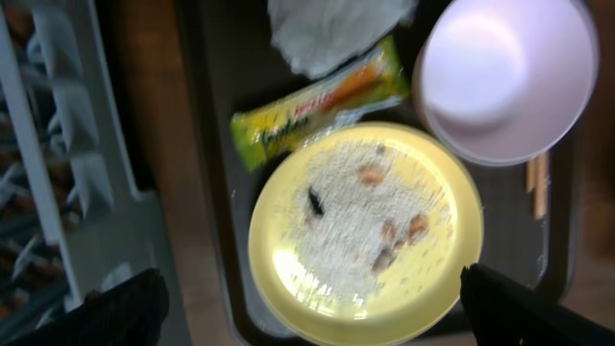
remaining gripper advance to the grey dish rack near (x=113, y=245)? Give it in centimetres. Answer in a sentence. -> The remaining forward travel before the fingers are even with the grey dish rack near (x=113, y=245) is 8.0 cm.
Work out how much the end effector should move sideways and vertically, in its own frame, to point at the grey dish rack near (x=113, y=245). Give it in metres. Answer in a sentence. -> It's 0.119 m to the left and 0.051 m down in the gripper's frame.
